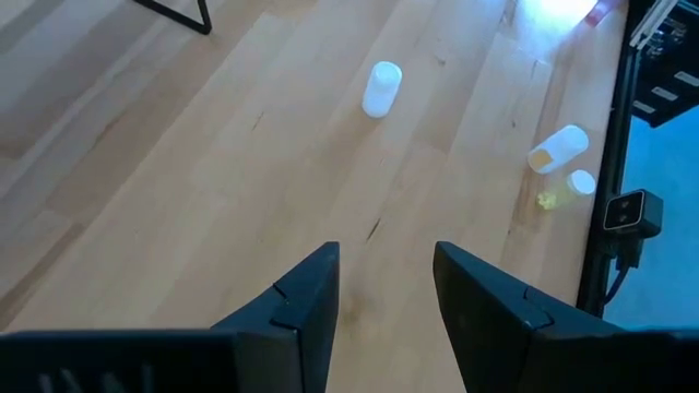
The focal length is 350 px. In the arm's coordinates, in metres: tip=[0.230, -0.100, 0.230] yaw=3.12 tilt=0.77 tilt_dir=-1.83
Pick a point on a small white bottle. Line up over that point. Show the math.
Small white bottle: at (387, 74)
Going straight down, the gripper lands at: (305, 319)
Gap right in the picture ≈ 0.064 m
Gap up in the picture ≈ 0.235 m
Picture right, in the arm's axes = (cos(yaw), sin(yaw)) = (cos(3.12), sin(3.12)) = (-1.000, 0.022)
Picture up, in the arm's axes = (-sin(yaw), cos(yaw)) = (-0.022, -1.000)
Move = gap right · picture right + gap up · picture up = 0.064 · (-1.000, 0.022) + 0.235 · (-0.022, -1.000) = (-0.069, -0.234) m
New position = tip + move = (0.230, -0.100) + (-0.069, -0.234) = (0.161, -0.334) m
Length of the move = √((-0.069)² + (-0.234)²) = 0.244 m
Already lined up (within 0.02 m)? 0.244 ≥ 0.02, so no
